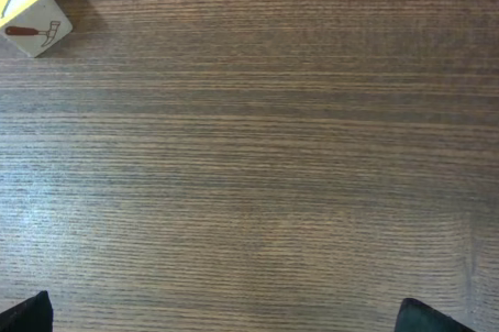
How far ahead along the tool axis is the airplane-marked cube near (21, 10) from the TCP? 11.9 centimetres
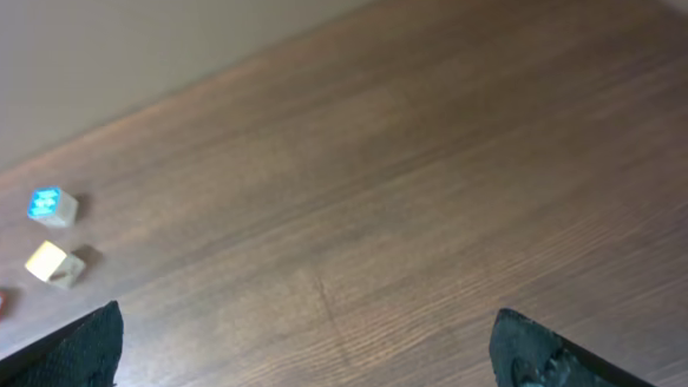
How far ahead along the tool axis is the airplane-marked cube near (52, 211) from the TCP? 27.2 centimetres
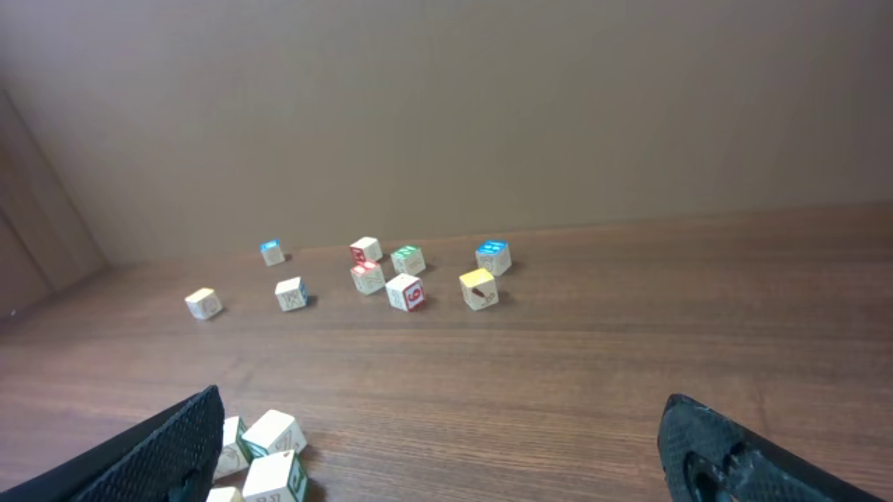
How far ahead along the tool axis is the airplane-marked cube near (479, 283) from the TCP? 33.8 centimetres
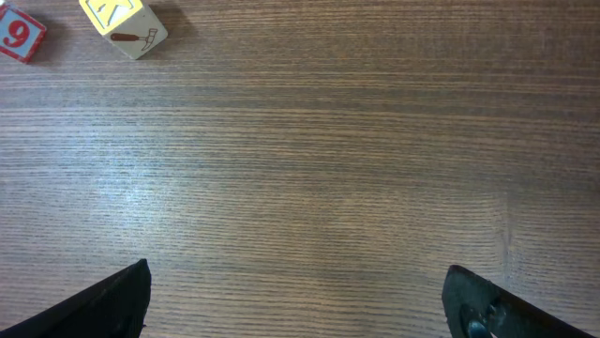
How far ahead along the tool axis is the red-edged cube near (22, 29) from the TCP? 14.1 centimetres
